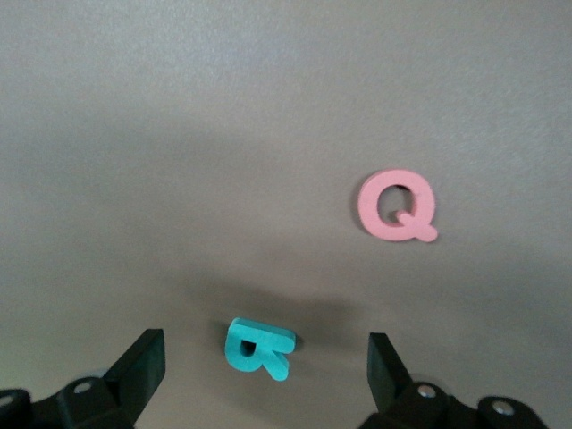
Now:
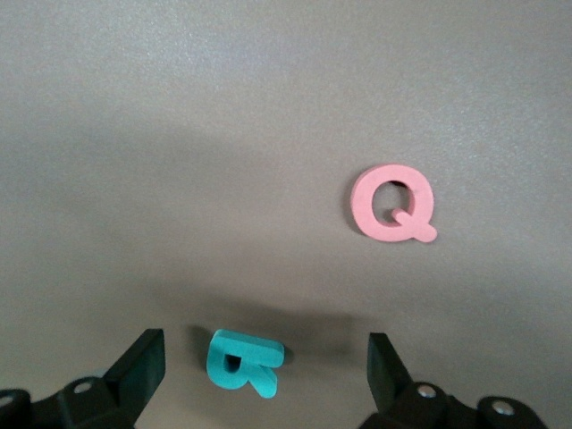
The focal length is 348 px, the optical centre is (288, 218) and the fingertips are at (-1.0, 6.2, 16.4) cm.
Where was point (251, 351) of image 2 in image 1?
[265, 338]
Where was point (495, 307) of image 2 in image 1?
[494, 303]
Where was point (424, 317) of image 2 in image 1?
[425, 311]
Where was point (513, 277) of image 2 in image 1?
[511, 275]
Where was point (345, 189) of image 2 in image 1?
[352, 191]
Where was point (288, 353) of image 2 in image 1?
[299, 341]
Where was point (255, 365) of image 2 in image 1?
[268, 351]
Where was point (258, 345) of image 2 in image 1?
[271, 332]
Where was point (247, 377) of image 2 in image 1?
[261, 361]
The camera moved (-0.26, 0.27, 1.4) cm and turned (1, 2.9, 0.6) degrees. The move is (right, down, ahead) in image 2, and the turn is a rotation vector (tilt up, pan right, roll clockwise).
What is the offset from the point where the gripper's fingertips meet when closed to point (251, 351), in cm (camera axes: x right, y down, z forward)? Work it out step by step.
In image 1: (265, 338)
Lens distortion: small
With the camera's turn undone = (265, 338) rotated by (-1, -2.9, -0.6) degrees = (248, 346)
Disparity in y = 346 - 351 = -5 px, too small to triangulate
Depth: about 15.5 cm
Right of the camera = (x - centre x) * depth / focal length = (251 - 288) * 15.5 / 348 = -1.6 cm
Down from the camera = (y - centre y) * depth / focal length = (351 - 218) * 15.5 / 348 = 5.9 cm
From the fingertips = (right, down, depth) - fingertips = (-1.6, 5.9, 15.5) - (-1.0, 6.2, 16.4) = (-0.6, -0.3, -0.9) cm
If I closed now, would that point be between the fingertips? yes
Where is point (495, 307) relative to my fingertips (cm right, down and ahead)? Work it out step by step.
In image 1: (494, 303)
Lens distortion: small
With the camera's turn undone = (494, 303) rotated by (-1, -2.9, -0.6) degrees = (473, 305)
Disparity in x = 473 - 495 = -22 px
Pixels from centre = 473 - 288 = 185 px
Depth = (focal length * move right - pixels from centre * move ahead) / disparity = (348 * (-0.26) - 185 * 1.4) / (-22) = (-90.48 - 259) / (-22) = -349.48 / (-22) = 15.9 cm
Right of the camera = (x - centre x) * depth / focal length = (495 - 288) * 15.9 / 348 = 9.5 cm
Down from the camera = (y - centre y) * depth / focal length = (307 - 218) * 15.9 / 348 = 4.1 cm
From the fingertips = (right, down, depth) - fingertips = (9.5, 4.1, 15.9) - (-1.0, 6.2, 16.4) = (10.5, -2.1, -0.5) cm
If I closed now, would that point be between the fingertips? no
